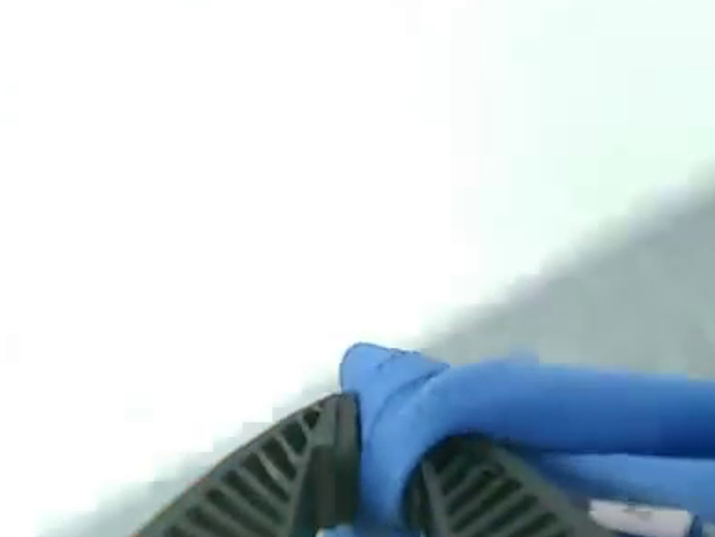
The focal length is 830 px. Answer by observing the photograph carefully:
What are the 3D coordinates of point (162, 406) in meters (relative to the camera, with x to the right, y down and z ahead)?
(-0.128, 0.091, 0.562)

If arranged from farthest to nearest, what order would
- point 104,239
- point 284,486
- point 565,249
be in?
point 565,249 → point 104,239 → point 284,486

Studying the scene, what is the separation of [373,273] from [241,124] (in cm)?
13.2

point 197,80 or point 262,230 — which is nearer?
point 197,80

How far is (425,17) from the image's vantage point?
437 mm

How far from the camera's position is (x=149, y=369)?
0.543 meters

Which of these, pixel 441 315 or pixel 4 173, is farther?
pixel 441 315

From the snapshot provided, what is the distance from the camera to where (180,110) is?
44.3 cm

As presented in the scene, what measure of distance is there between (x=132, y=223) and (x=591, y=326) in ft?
0.882

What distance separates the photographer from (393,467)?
12.0cm

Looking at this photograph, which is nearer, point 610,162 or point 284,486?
point 284,486

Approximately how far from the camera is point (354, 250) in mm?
519

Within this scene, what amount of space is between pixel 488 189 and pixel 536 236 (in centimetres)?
4.9

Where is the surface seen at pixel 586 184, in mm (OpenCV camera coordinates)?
(145, -54, 521)

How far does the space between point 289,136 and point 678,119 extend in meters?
0.240

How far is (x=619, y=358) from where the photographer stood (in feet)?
1.501

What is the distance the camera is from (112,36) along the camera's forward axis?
0.415 m

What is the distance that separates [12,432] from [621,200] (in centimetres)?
41.7

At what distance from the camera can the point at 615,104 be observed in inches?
19.35

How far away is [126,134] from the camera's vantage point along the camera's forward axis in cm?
44.6

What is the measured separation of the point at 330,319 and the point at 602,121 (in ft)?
0.695

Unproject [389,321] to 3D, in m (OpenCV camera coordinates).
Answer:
(0.022, 0.035, 0.555)

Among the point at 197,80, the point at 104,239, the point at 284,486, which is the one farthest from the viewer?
the point at 104,239
